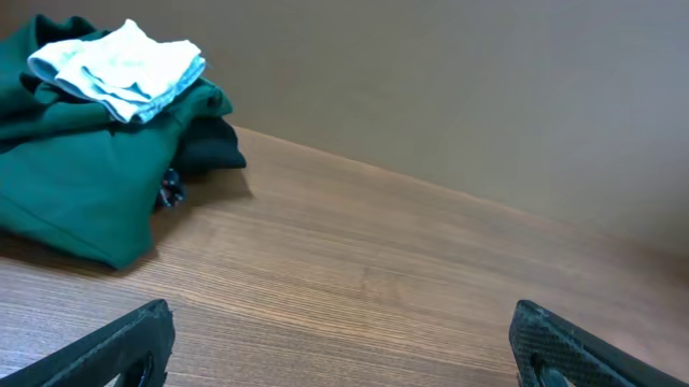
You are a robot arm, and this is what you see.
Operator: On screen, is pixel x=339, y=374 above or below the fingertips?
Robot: below
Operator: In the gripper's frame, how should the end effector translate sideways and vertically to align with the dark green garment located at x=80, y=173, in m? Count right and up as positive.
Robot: -0.214, -0.036
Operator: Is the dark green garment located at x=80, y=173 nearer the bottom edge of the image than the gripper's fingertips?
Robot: no
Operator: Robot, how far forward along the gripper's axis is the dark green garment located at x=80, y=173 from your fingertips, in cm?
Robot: 18.7
